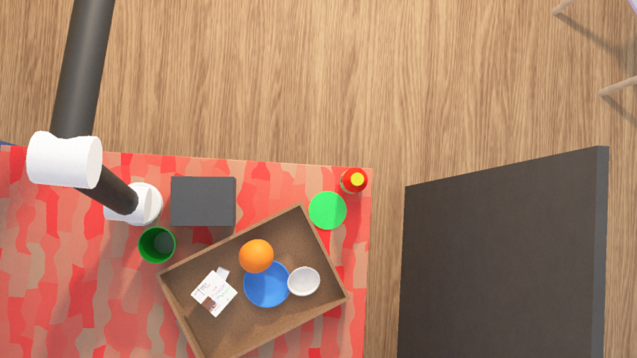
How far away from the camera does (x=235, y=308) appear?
1.508m

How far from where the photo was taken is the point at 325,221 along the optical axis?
153.6 centimetres

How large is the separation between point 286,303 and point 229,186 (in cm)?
32.8

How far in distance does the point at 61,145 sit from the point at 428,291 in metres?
1.357

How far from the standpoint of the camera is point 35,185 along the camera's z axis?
1.493 meters

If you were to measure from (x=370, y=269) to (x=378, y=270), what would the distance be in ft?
0.102

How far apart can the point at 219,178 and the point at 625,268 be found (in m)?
1.831

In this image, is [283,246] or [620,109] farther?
[620,109]

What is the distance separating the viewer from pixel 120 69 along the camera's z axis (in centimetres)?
237.5

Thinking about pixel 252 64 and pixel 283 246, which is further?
pixel 252 64

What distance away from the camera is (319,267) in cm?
152.9

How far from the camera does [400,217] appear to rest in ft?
7.943

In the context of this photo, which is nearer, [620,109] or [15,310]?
[15,310]

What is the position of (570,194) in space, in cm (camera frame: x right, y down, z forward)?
(43.5, 2.8, 106.7)

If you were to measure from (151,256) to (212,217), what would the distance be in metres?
0.170

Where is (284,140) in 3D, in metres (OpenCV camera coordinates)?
(-0.134, -0.148, 2.405)

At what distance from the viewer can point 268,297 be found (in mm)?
1509

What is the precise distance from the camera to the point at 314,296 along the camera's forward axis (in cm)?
152.4

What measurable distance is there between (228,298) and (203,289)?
62 millimetres

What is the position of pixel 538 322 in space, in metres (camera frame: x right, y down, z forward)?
(0.414, 0.269, 1.161)

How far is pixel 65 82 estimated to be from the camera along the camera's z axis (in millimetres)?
937
